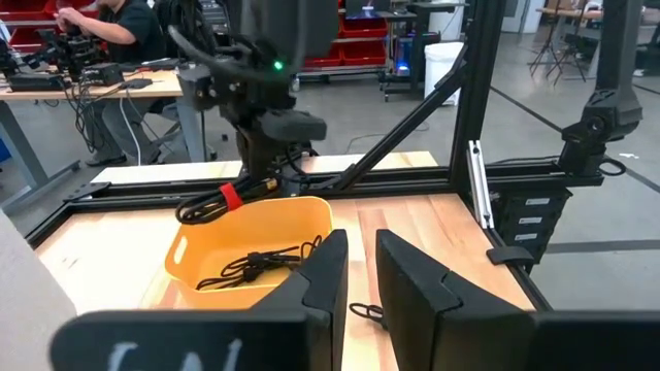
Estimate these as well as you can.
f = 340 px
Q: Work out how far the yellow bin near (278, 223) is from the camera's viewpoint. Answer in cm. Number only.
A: 50.2
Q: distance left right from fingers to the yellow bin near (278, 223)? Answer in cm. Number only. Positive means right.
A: -9.2
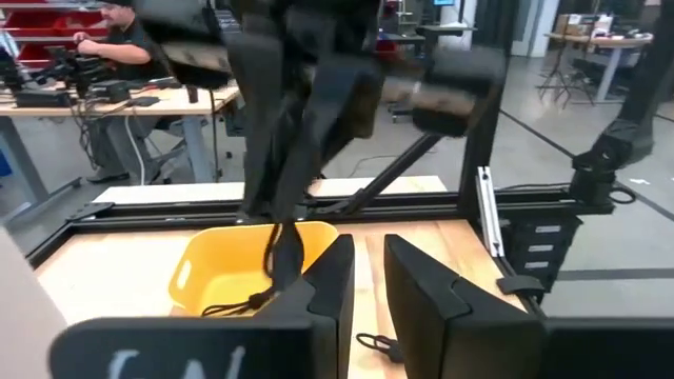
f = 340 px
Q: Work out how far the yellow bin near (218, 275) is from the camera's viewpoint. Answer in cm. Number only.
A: 50.4
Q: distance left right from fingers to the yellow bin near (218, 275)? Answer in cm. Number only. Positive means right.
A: -19.1
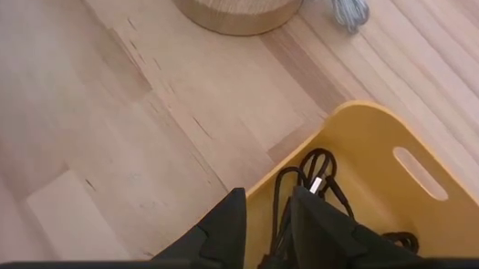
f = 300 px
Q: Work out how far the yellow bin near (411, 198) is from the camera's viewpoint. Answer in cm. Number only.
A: 22.4
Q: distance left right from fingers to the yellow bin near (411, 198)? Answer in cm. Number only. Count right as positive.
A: +11.7
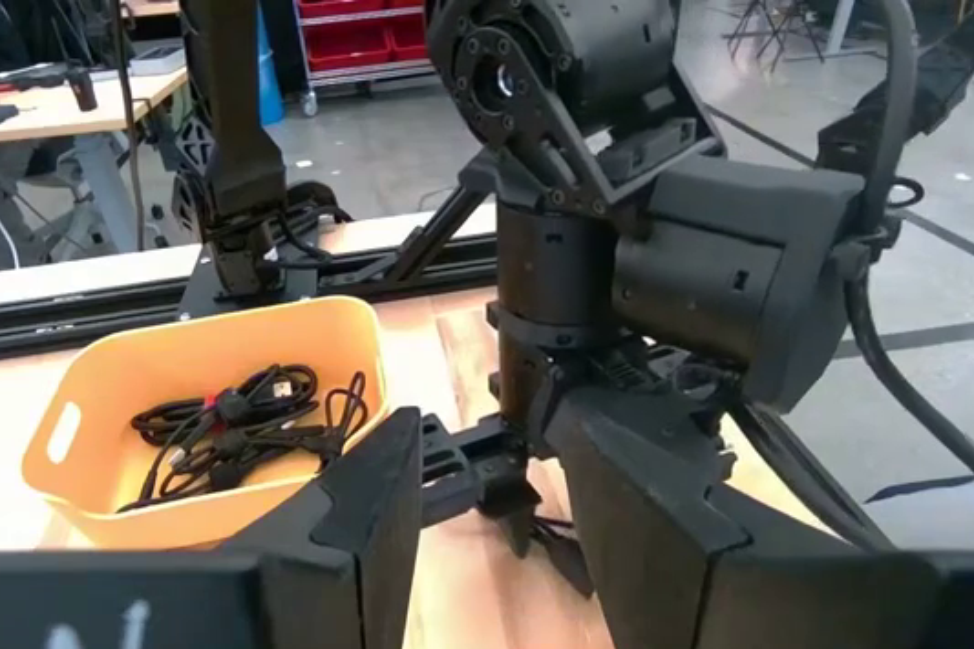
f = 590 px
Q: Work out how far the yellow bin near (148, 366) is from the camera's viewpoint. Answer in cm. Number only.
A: 42.2
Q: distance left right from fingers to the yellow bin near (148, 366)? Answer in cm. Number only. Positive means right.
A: -22.3
